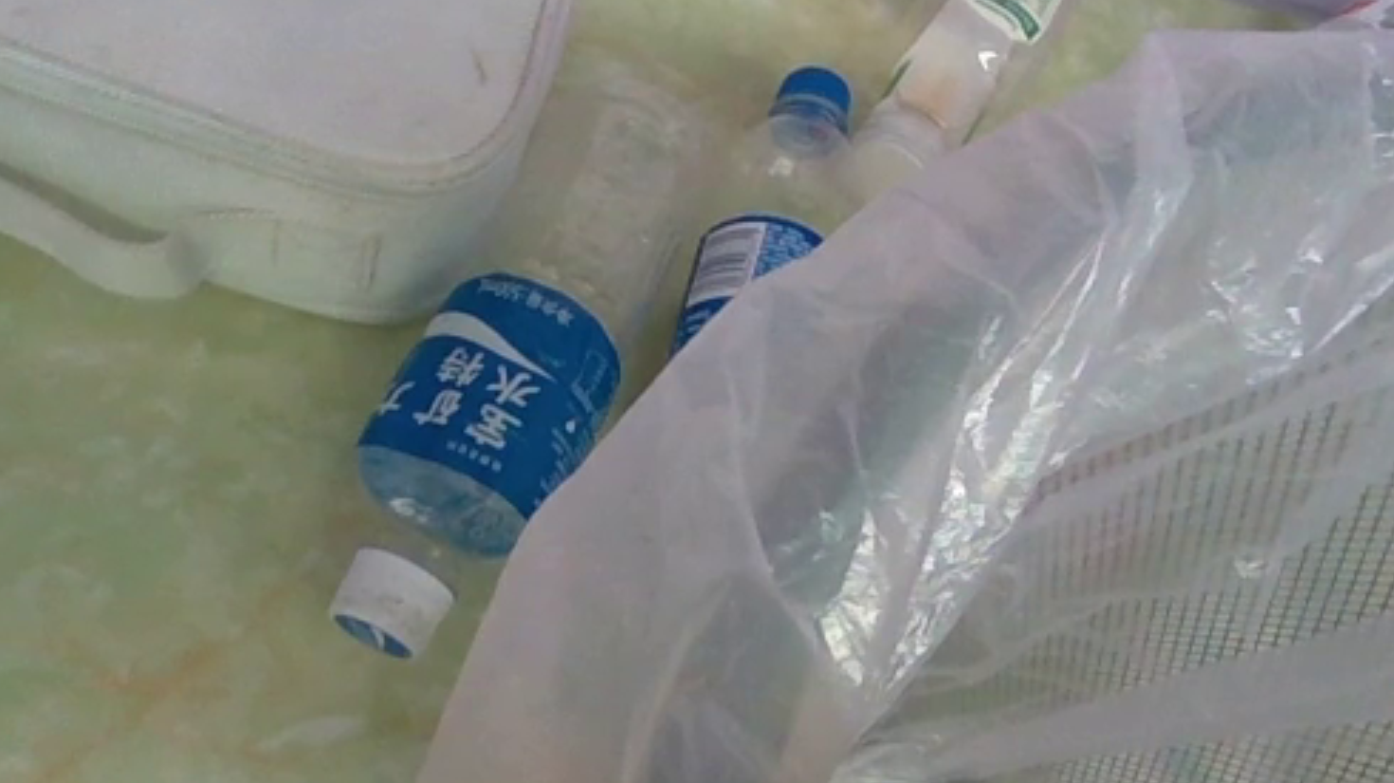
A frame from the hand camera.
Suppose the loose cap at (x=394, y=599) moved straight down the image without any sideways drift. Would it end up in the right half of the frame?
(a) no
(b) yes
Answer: (a) no
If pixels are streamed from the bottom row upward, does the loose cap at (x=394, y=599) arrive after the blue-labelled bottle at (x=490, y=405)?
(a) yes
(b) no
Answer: (b) no
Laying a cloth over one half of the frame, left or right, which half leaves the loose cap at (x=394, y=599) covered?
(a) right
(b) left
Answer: (b) left
